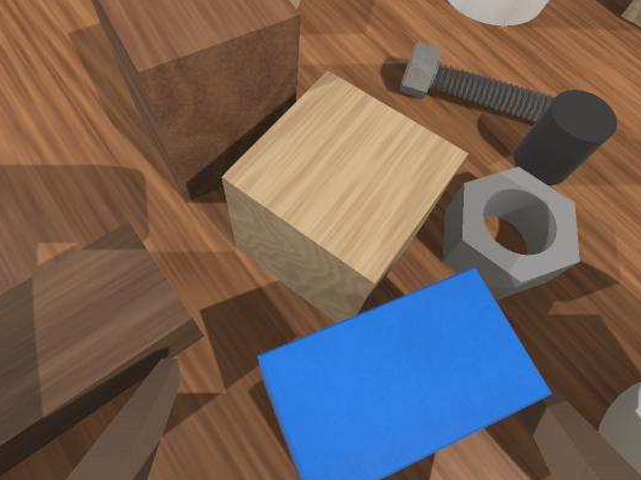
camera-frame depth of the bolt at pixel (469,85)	19 centimeters
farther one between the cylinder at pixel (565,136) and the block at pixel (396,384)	The cylinder
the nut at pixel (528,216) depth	17 centimeters
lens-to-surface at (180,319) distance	13 centimeters
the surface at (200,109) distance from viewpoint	13 centimeters
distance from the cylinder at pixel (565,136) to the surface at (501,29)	9 centimeters
